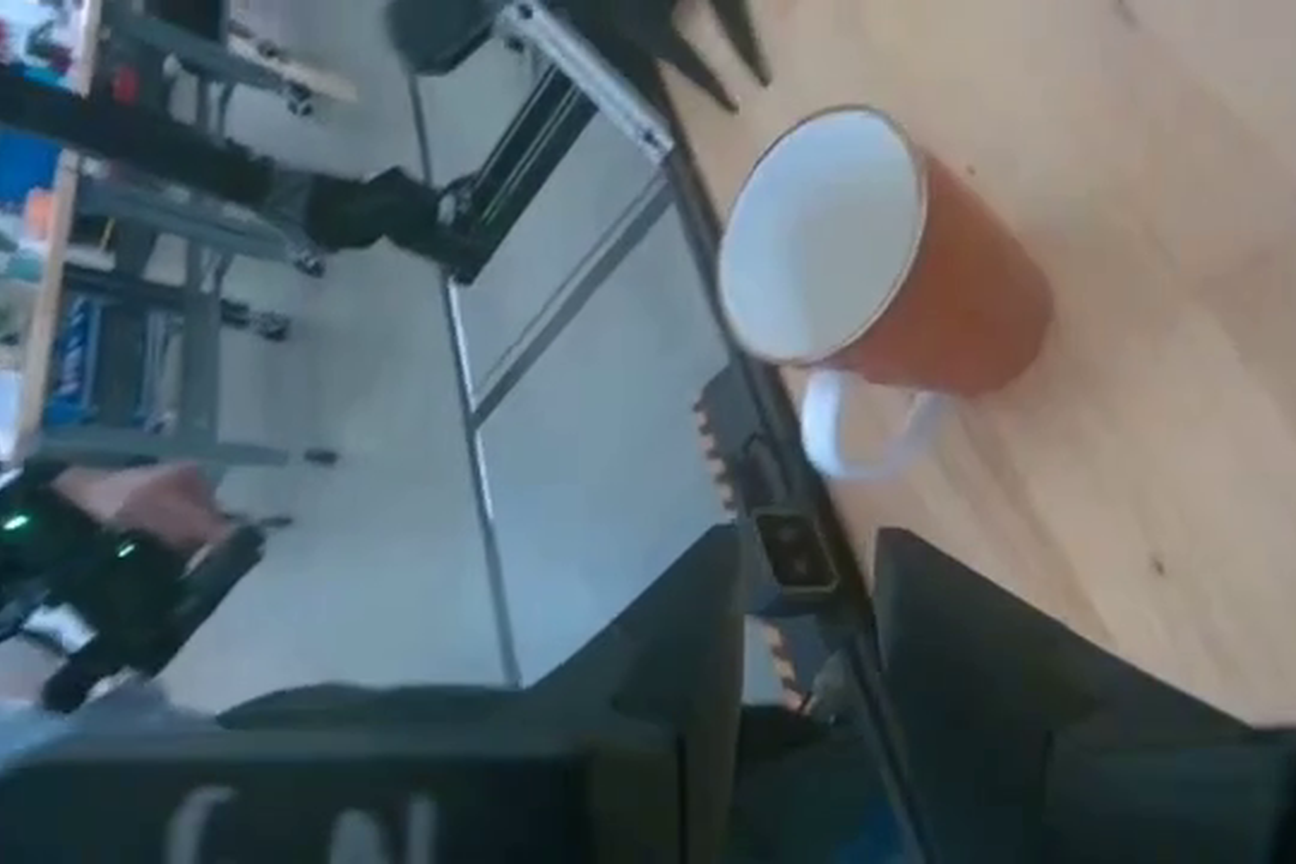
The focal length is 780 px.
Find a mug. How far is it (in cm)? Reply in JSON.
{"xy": [879, 279], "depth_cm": 25.7}
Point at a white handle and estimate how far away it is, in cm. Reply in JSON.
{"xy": [826, 385], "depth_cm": 28.6}
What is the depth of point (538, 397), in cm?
241.9
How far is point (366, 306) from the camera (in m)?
3.735
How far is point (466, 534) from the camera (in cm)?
263.4
